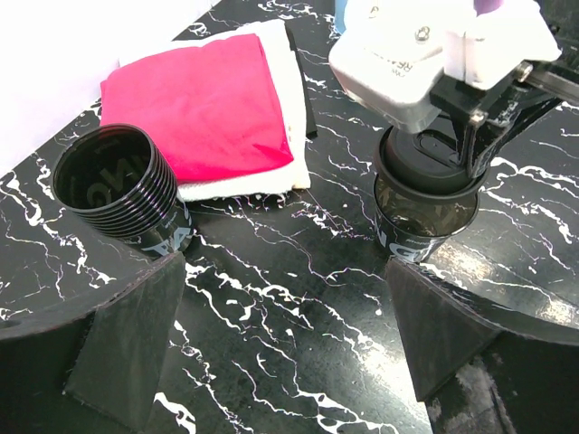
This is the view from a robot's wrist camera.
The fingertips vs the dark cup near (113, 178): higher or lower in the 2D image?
lower
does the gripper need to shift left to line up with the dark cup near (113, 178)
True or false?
true
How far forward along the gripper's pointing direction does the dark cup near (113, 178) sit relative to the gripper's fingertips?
17.1 cm
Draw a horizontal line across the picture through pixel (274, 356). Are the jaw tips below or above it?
above
